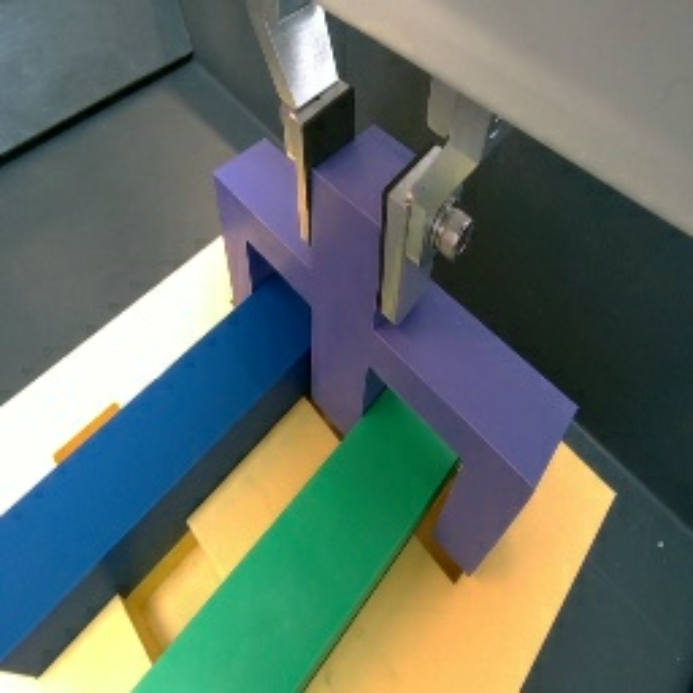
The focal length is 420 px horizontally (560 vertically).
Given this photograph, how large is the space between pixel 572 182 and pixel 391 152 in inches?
5.83

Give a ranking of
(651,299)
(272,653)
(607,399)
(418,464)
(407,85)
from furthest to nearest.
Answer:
(407,85) → (607,399) → (651,299) → (418,464) → (272,653)

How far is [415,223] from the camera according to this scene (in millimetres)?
110

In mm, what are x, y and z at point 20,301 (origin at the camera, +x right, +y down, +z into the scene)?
(-227, -24, 298)

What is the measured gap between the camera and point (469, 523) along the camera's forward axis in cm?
15.6

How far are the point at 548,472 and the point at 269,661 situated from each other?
0.142 m

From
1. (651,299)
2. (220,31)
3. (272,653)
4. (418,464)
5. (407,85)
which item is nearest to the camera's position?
(272,653)

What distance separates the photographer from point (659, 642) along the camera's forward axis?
22.0 centimetres

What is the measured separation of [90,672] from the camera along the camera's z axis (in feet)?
0.524

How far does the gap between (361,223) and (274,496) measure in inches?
4.28

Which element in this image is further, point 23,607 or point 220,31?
point 220,31

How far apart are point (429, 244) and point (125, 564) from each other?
0.148 meters

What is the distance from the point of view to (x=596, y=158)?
0.211 ft

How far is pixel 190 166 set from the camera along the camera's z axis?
14.46 inches

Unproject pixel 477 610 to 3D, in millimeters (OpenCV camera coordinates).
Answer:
(57, 82, 174)

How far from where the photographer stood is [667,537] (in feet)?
0.802

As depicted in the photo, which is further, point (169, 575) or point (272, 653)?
point (169, 575)

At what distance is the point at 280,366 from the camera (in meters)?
0.191

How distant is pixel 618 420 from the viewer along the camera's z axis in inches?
10.08

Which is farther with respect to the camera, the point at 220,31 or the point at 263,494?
the point at 220,31

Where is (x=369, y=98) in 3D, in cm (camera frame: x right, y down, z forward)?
(2.2, -13.5, 30.7)

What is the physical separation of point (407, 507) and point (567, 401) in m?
0.065

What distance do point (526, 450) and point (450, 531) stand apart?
0.055 metres
